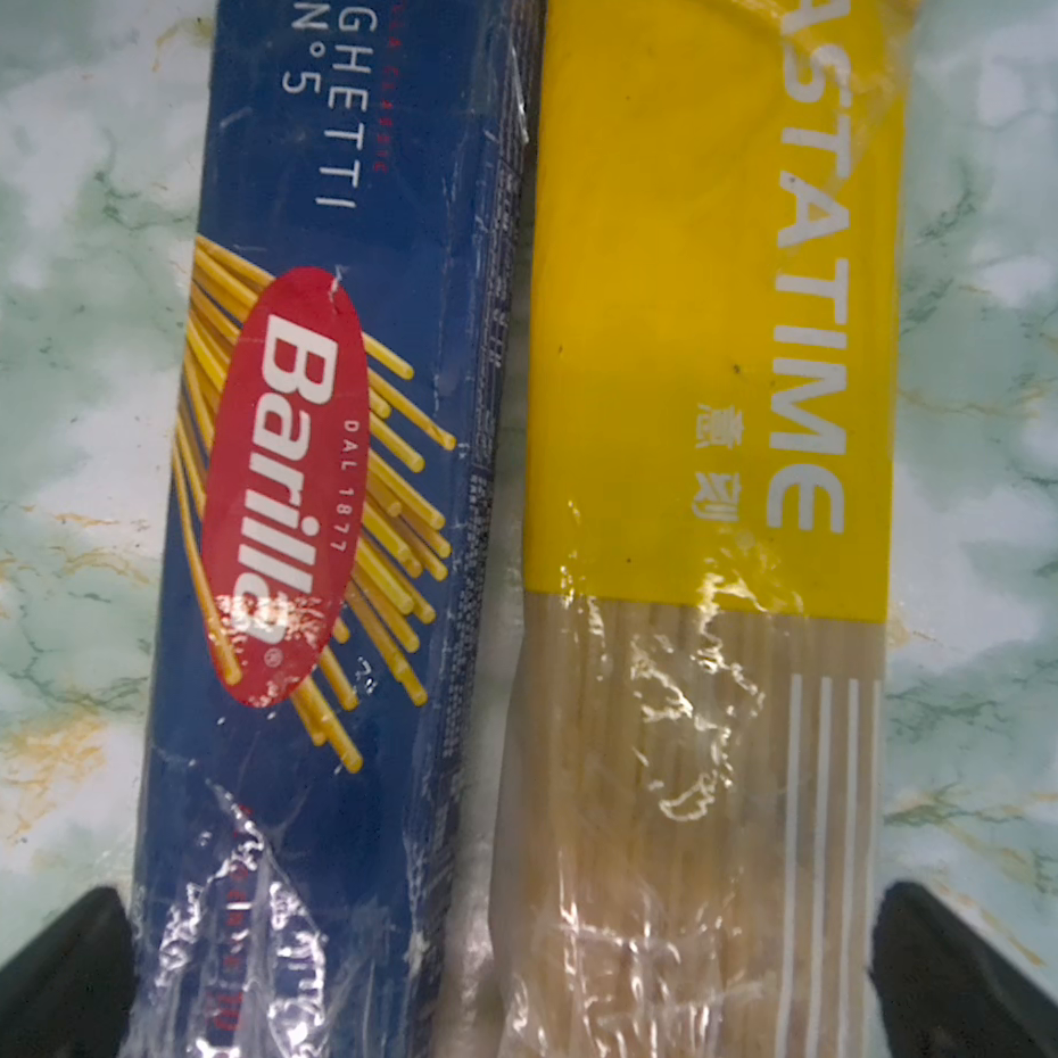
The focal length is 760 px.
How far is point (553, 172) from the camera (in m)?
0.167
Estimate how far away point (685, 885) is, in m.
0.145
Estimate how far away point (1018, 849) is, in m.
0.168
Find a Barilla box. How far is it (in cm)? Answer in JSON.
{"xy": [374, 38], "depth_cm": 16.7}
